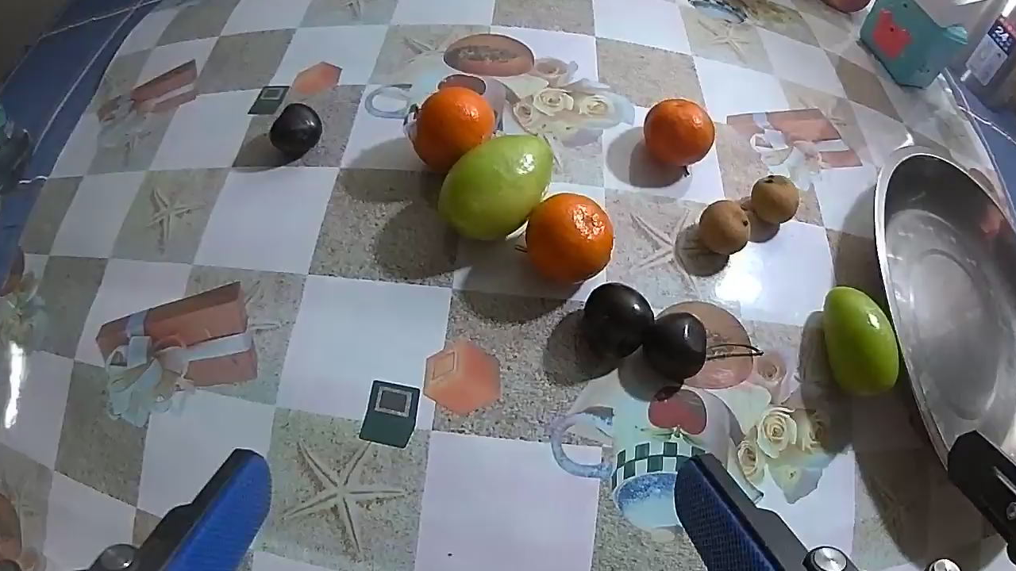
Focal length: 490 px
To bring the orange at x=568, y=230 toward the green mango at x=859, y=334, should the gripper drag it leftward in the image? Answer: no
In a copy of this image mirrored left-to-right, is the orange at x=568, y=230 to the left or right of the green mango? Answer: right
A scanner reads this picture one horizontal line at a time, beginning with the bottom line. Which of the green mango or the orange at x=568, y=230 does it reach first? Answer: the green mango
